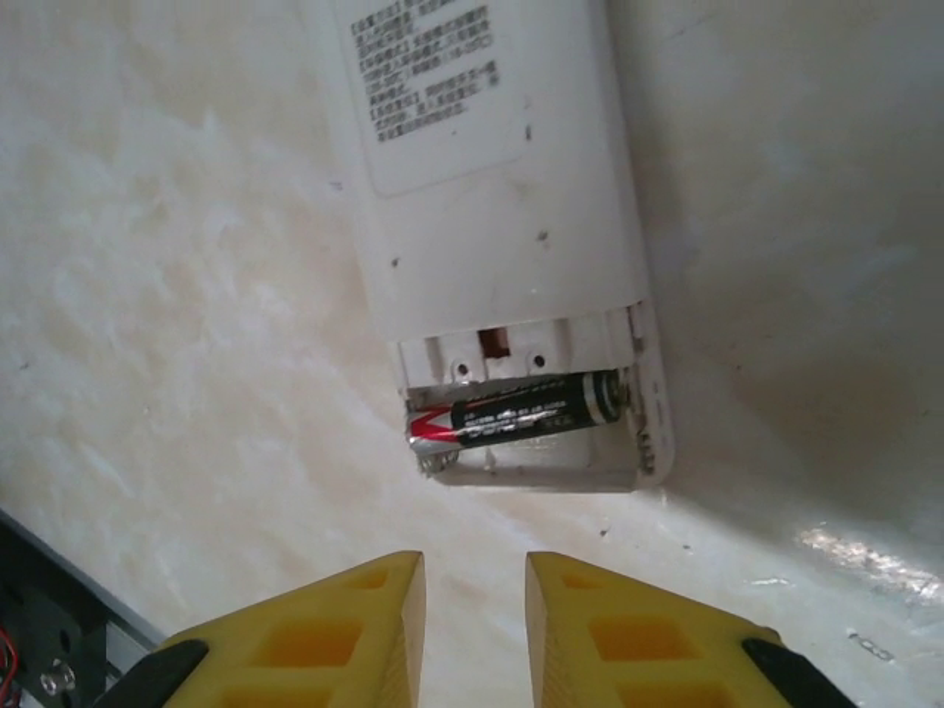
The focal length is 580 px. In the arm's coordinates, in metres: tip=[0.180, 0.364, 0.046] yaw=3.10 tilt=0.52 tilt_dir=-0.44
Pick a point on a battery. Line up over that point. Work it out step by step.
Battery: pixel (516, 409)
Spot straight below the gripper: (547, 494)
Gap right in the image ≈ -0.003 m
Gap up in the image ≈ 0.022 m
Image right, in the arm's axes = (cos(yaw), sin(yaw)) = (cos(3.10), sin(3.10)) = (-0.999, 0.042)
Image up, in the arm's axes = (-sin(yaw), cos(yaw)) = (-0.042, -0.999)
Move = gap right · image right + gap up · image up = -0.003 · (-0.999, 0.042) + 0.022 · (-0.042, -0.999) = (0.002, -0.022) m
Goal = tip + move = (0.180, 0.364) + (0.002, -0.022) = (0.182, 0.342) m
Length of the move = √(0.002² + (-0.022)²) = 0.022 m
Lined up before the move (within 0.02 m)? 0.022 ≥ 0.02, so no
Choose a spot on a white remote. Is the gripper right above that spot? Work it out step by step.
White remote: pixel (502, 251)
Spot straight below the gripper: (547, 494)
Gap right in the image ≈ -0.004 m
Gap up in the image ≈ 0.051 m
Image right, in the arm's axes = (cos(yaw), sin(yaw)) = (cos(3.10), sin(3.10)) = (-0.999, 0.042)
Image up, in the arm's axes = (-sin(yaw), cos(yaw)) = (-0.042, -0.999)
Move = gap right · image right + gap up · image up = -0.004 · (-0.999, 0.042) + 0.051 · (-0.042, -0.999) = (0.002, -0.051) m
Goal = tip + move = (0.180, 0.364) + (0.002, -0.051) = (0.182, 0.313) m
Length of the move = √(0.002² + (-0.051)²) = 0.051 m
Lined up (within 0.02 m)? 0.051 ≥ 0.02, so no
